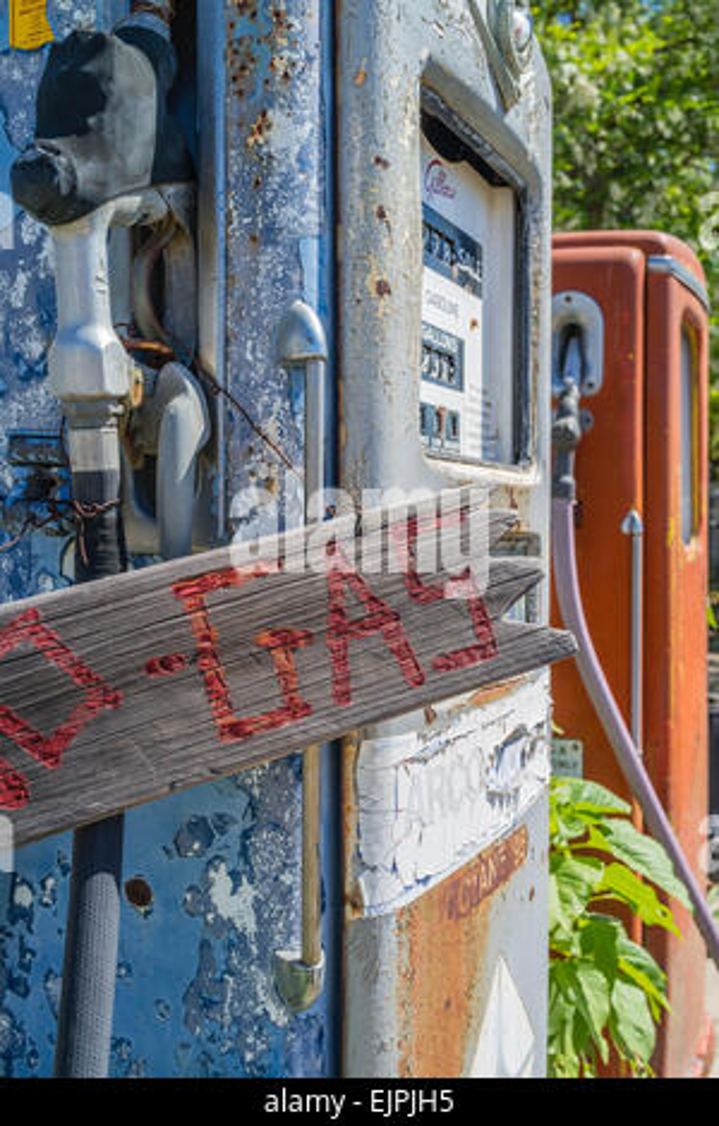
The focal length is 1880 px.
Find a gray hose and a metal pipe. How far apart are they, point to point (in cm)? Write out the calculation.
Gray hose: at (94, 839), depth ≈ 173.6 cm
Metal pipe: at (315, 427), depth ≈ 184.5 cm
Gap in the image plane ≈ 43.7 cm
Depth gap = 184.5 − 173.6 = 10.9 cm
Total distance = √(gap in the image plane² + depth gap²) = √(43.7² + 10.9²) = 45.0 cm
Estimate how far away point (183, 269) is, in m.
1.956
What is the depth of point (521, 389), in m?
2.481
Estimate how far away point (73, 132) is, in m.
1.770
